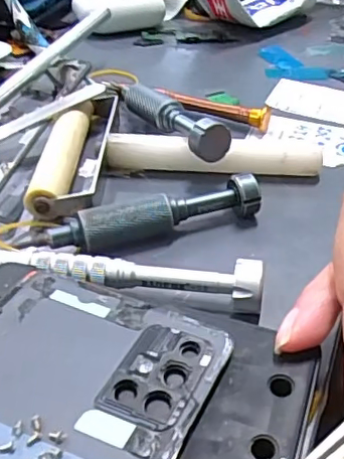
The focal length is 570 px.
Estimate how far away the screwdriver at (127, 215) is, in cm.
22.5
